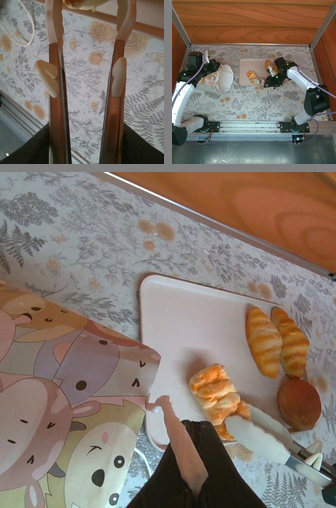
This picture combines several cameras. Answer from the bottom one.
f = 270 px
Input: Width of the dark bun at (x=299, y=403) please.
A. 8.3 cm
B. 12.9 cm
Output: A
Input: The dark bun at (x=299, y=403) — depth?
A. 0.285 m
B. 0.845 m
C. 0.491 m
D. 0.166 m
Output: C
